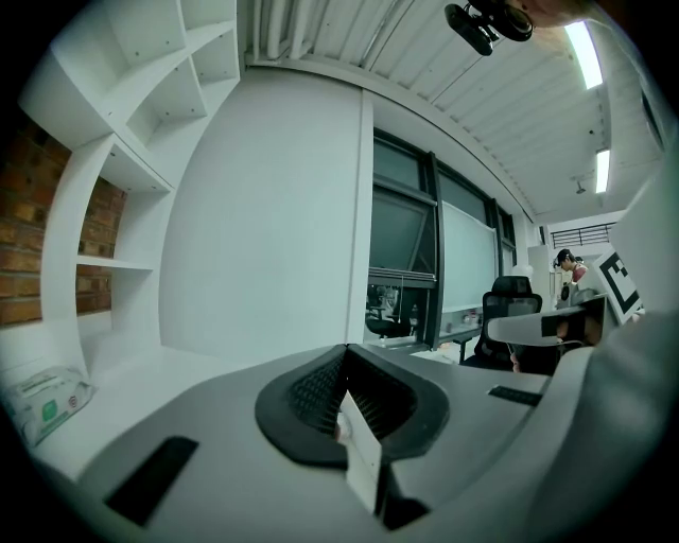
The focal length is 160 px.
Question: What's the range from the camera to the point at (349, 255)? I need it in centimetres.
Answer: 82.1 centimetres

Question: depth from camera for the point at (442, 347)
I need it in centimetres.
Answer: 132.2 centimetres

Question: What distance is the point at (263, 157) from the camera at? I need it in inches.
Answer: 26.9 inches

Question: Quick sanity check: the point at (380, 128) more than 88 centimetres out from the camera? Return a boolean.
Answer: true

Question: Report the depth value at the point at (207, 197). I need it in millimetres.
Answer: 595 millimetres

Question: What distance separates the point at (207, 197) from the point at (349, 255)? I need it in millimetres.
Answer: 763 millimetres

